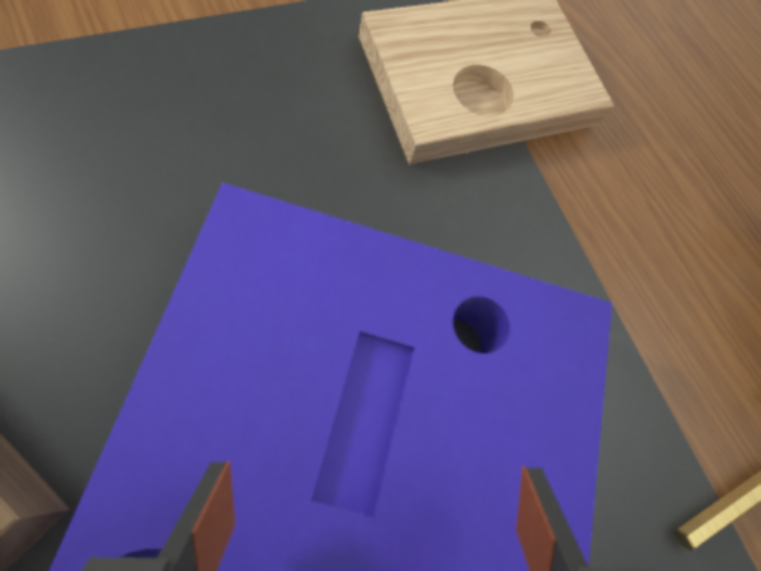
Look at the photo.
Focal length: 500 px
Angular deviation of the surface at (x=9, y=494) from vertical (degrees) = 0
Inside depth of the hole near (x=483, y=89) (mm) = 10
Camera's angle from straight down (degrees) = 22
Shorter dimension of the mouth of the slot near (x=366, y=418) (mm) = 18
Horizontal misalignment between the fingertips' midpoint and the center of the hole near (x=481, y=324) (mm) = 63
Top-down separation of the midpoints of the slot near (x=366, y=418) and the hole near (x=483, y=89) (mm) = 150
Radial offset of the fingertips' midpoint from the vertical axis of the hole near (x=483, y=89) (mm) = 169
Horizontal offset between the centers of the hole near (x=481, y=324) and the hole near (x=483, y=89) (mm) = 111
